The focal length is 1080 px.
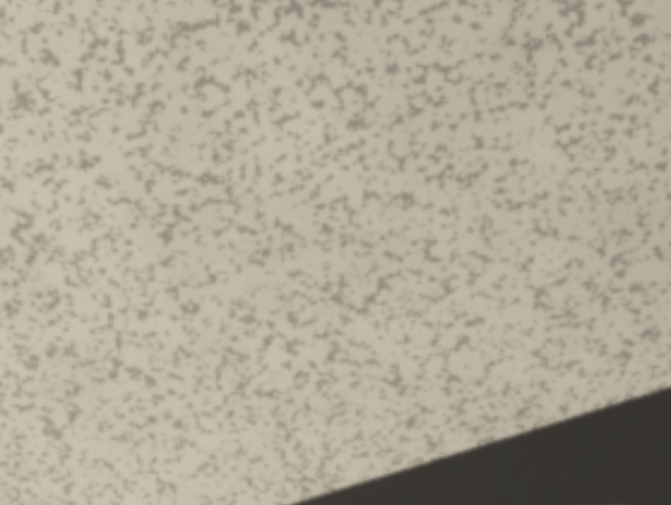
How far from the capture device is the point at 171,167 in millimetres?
405

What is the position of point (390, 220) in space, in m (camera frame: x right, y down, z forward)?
(0.021, -0.012, 0.424)

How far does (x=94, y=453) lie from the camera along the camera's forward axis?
1.605 feet

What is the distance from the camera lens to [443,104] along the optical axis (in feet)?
1.30

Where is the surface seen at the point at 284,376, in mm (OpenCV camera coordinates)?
(-22, 54, 468)

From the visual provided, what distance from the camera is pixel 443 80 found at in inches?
15.42

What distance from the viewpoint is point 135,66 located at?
381mm

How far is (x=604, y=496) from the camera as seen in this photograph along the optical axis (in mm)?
1598

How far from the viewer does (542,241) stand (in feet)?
1.43

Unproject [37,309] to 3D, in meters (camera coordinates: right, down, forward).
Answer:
(-0.124, 0.023, 0.439)

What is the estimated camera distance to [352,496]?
157.2 centimetres

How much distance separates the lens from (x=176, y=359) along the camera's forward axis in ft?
1.51
